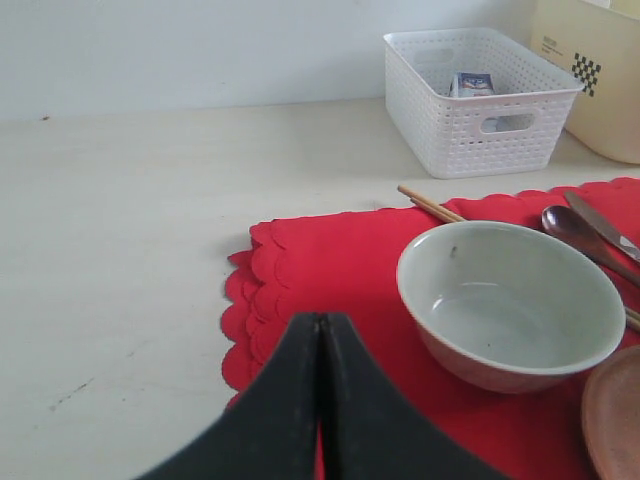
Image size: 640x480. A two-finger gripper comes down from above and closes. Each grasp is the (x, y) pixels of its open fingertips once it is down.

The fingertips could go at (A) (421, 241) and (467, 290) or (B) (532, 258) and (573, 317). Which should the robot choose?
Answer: A

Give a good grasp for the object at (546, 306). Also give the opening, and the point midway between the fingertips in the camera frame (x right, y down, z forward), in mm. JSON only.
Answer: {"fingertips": [[360, 327], [455, 305]], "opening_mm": 67, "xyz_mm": [59, 64, 321]}

